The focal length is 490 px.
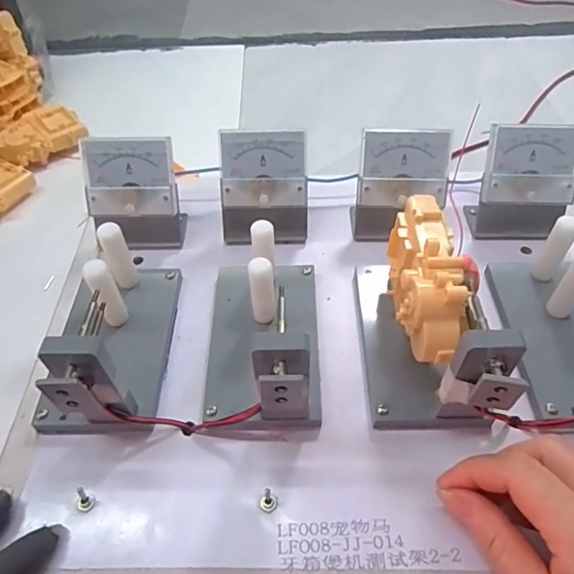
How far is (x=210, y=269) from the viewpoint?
1.214 ft

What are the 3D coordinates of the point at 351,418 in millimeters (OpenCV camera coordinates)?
(38, 78, 291)

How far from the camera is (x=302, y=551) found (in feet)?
0.81

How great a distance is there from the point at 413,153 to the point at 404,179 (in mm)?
19

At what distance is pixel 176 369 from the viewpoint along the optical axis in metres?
0.31

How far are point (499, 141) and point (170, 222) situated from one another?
246 mm

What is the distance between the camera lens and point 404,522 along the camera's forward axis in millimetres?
255

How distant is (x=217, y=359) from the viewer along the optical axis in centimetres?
30.7

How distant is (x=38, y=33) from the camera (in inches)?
24.39

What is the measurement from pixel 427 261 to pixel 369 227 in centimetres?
12.0

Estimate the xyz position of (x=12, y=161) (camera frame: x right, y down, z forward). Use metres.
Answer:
(-0.295, -0.135, 0.530)

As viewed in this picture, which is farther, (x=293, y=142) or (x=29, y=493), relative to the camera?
(x=293, y=142)

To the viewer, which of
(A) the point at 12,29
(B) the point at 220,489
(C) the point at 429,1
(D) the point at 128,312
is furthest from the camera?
(C) the point at 429,1

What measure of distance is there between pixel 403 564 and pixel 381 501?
0.102 feet

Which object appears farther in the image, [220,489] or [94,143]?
[94,143]

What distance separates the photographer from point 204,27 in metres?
0.79

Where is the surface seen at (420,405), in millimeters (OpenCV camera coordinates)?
(78, 69, 286)

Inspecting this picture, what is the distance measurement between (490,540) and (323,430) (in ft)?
0.33

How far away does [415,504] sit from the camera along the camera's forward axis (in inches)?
10.27

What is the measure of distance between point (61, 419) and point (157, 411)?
0.175 feet

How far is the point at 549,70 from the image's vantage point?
67.0 cm

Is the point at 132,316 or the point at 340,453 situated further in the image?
the point at 132,316

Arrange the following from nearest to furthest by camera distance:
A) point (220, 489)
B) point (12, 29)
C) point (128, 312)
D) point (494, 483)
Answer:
point (494, 483)
point (220, 489)
point (128, 312)
point (12, 29)
